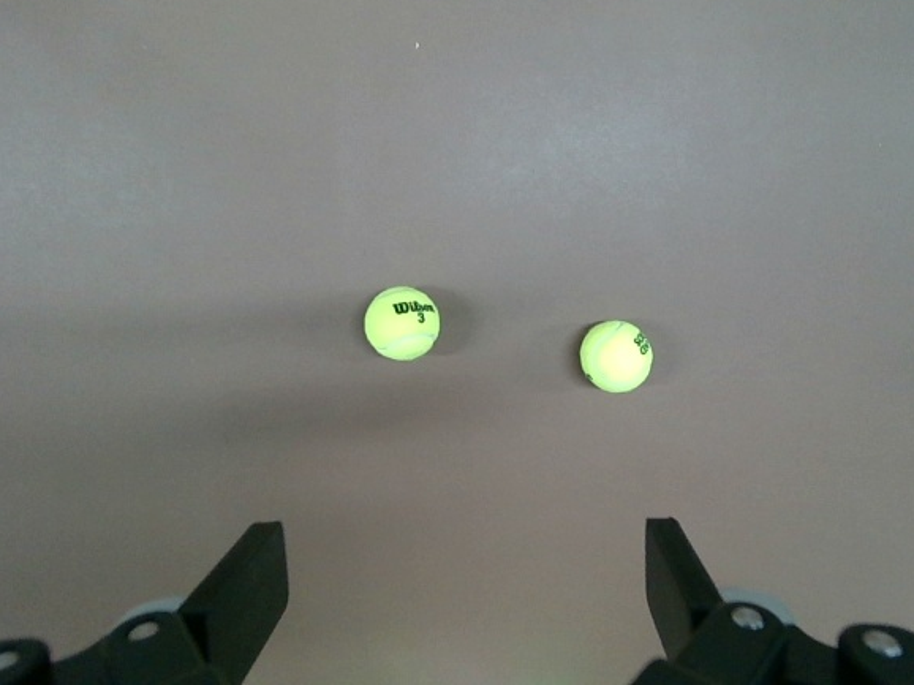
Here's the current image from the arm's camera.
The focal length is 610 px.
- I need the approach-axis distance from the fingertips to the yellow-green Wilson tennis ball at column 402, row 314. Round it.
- 15 inches
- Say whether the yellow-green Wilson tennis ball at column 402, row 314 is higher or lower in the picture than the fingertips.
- Higher
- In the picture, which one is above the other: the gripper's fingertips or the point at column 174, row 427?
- The point at column 174, row 427
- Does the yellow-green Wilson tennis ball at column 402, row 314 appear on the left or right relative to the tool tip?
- Left
